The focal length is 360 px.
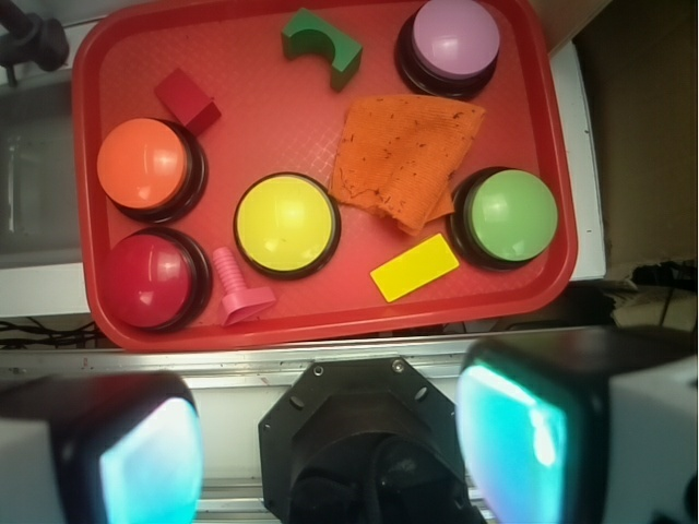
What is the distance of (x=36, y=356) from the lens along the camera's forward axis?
0.31 m

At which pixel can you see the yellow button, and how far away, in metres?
(285, 225), 0.271 metres

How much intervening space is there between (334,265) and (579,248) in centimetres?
22.1

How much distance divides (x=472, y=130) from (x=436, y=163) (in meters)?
0.04

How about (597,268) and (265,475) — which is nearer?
(265,475)

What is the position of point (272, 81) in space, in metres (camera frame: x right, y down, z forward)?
(-0.052, -0.161, 0.307)

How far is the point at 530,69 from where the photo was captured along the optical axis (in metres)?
0.30

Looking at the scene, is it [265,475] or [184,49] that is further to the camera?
[184,49]

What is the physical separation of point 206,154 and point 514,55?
0.29 m

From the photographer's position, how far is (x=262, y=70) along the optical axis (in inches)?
12.09

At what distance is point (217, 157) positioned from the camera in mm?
304

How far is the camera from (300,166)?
1.000 ft

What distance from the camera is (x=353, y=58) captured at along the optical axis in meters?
0.28

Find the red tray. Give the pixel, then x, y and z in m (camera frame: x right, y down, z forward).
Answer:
(317, 323), at (-0.012, 0.045, 0.290)

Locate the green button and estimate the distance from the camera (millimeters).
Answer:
(504, 216), 272 millimeters

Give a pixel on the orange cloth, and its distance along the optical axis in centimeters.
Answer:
[406,158], 27.2 centimeters

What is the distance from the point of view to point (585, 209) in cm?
31.4

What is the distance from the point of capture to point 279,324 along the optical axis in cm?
29.2

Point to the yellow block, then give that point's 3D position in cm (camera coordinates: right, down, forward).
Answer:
[415,266], at (6.7, 0.0, 28.9)

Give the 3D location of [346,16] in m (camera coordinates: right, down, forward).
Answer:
(0.013, -0.223, 0.309)

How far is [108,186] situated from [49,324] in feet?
0.48
